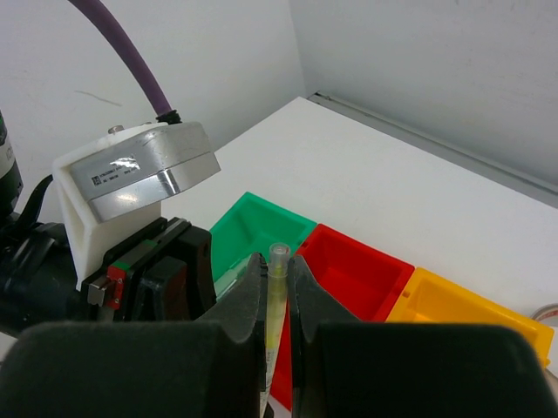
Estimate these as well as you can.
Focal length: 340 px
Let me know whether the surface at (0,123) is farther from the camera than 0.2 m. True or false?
False.
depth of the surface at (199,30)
The surface at (199,30) sits about 0.64 m away.
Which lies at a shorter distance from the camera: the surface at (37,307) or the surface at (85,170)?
I'd say the surface at (85,170).
